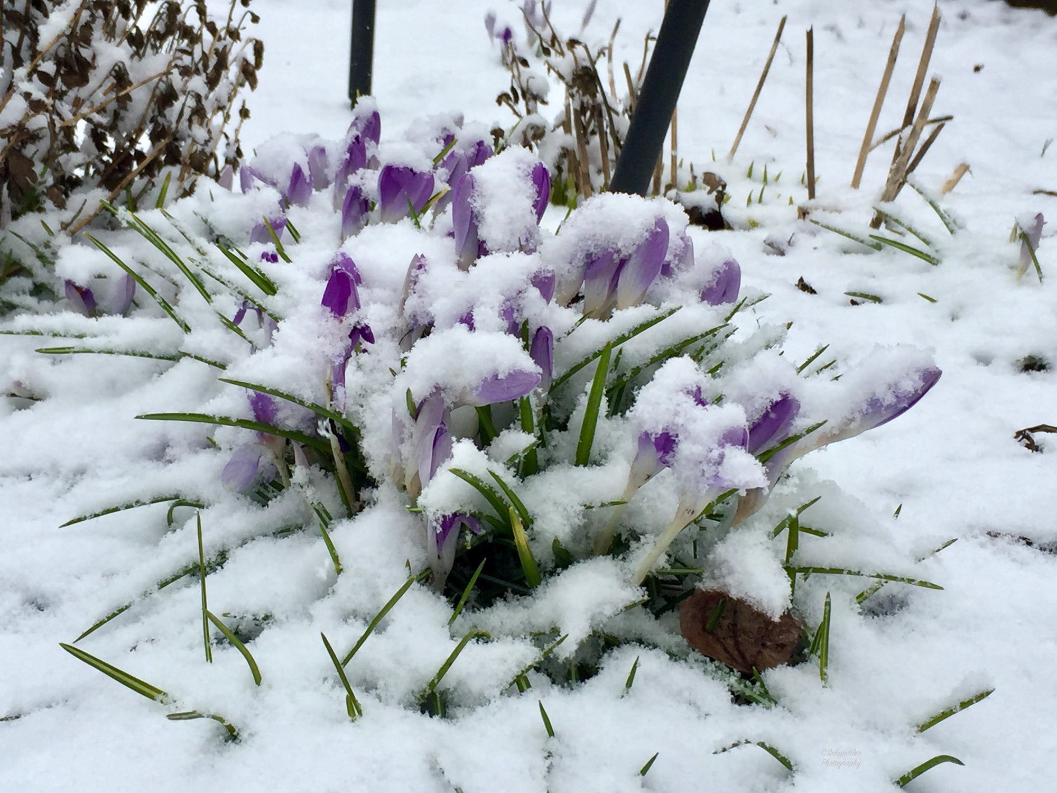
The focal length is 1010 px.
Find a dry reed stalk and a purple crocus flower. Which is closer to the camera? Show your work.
Dry reed stalk: pixel (877, 102), depth ~ 85.9 cm
Purple crocus flower: pixel (428, 443), depth ~ 37.2 cm
Compare the depths: 37.2 < 85.9
Closer: purple crocus flower
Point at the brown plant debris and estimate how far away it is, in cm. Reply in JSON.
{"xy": [738, 631], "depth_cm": 38.9}
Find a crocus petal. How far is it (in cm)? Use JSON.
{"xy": [464, 223], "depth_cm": 42.7}
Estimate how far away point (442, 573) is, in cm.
39.8
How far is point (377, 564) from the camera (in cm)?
39.3
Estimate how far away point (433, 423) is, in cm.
37.2
